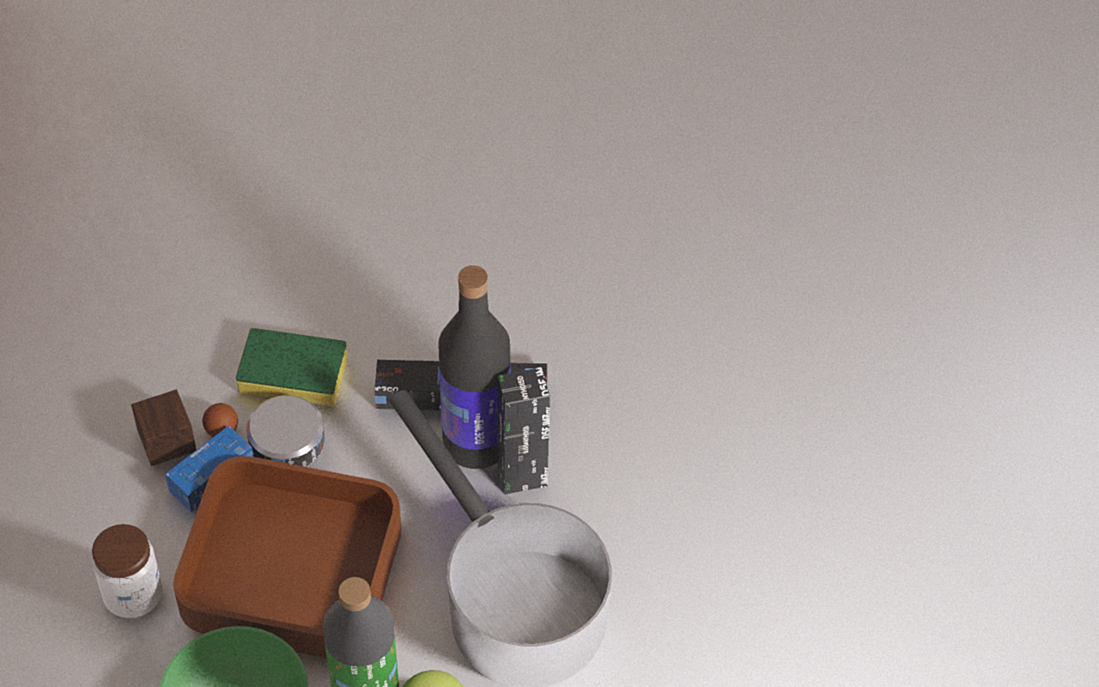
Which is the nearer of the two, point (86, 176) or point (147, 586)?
point (147, 586)

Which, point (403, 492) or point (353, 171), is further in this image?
point (353, 171)

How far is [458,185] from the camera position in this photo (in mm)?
2704

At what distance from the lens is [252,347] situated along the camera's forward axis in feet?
8.264

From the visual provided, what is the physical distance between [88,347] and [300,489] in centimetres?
32.5

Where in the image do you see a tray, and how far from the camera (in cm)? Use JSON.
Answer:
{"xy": [283, 548], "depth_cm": 239.6}

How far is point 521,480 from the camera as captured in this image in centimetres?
242.7

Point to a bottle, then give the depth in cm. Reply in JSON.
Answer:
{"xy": [360, 639], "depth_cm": 214.4}

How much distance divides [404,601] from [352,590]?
0.818 feet

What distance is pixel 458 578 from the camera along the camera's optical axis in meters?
2.344

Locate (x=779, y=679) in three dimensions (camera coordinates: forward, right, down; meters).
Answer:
(2.316, 0.240, 0.352)

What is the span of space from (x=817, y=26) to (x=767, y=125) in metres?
0.189

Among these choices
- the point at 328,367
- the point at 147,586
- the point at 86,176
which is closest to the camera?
the point at 147,586

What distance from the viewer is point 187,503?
2.413 m

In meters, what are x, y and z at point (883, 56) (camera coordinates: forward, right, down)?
(2.841, 0.429, -0.369)

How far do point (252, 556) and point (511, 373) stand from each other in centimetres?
34.9

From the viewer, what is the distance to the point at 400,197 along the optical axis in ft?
8.829

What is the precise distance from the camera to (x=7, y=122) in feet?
9.028

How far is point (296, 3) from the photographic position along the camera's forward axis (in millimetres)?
2879
